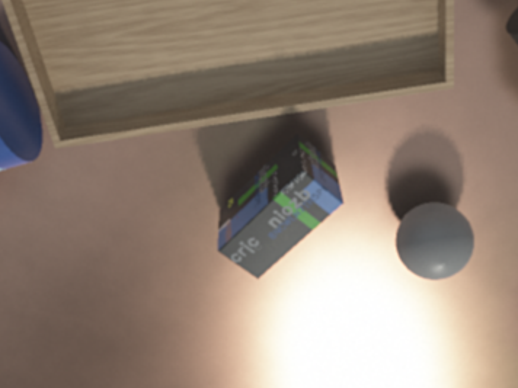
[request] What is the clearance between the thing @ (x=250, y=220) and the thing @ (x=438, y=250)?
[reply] 5.2 cm
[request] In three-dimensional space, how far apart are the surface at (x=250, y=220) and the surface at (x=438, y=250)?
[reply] 11.5 cm
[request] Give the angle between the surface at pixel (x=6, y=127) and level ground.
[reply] 90 degrees
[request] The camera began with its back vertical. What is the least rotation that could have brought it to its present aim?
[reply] 59 degrees
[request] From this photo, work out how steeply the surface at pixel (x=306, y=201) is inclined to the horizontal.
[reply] 0 degrees
